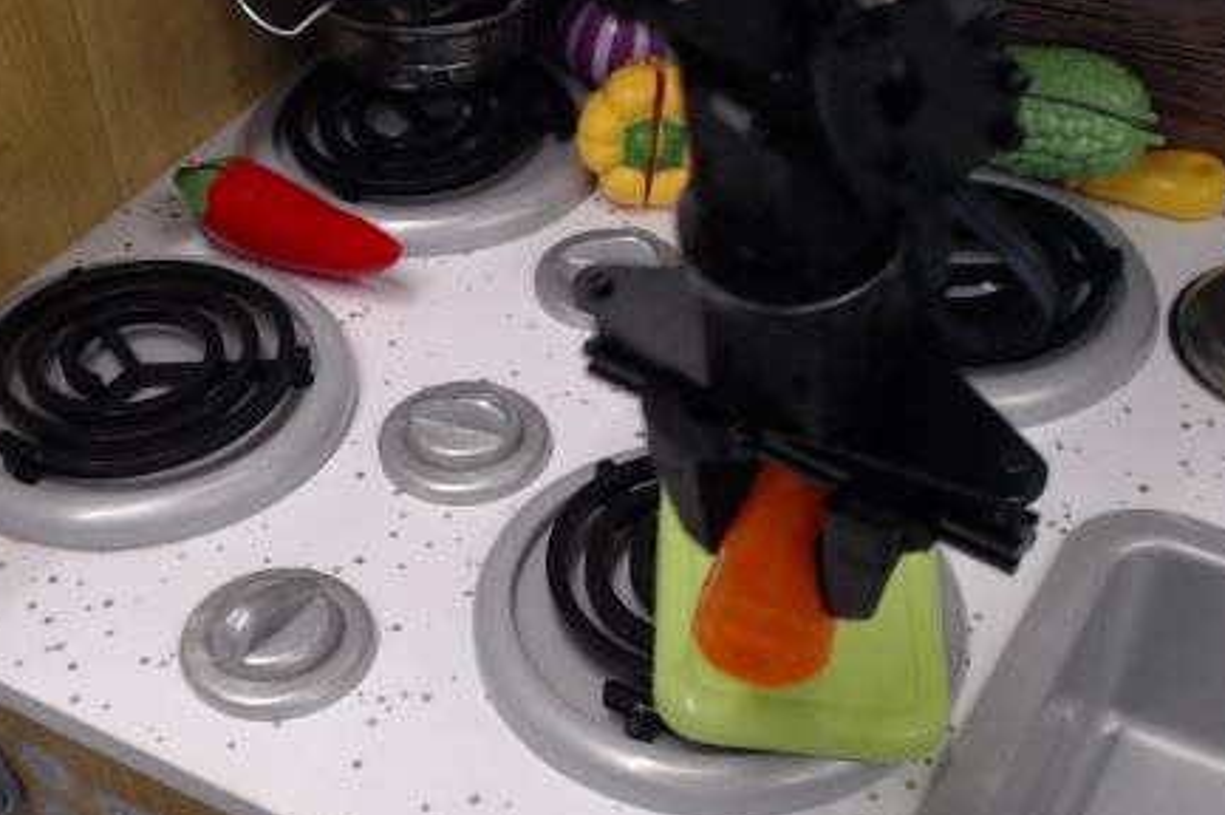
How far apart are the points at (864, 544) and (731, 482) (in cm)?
4.6
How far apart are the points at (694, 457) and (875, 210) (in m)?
0.094
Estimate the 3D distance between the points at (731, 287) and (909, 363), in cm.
5.8
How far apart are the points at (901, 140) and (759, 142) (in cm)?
2.2
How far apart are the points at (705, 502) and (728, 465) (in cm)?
1.0
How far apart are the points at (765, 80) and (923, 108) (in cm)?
2.5
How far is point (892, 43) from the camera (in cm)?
24.0
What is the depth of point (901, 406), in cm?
32.5
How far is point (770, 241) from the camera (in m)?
0.282
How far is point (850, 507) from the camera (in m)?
0.333
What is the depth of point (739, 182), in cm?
27.8
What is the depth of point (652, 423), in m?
0.351
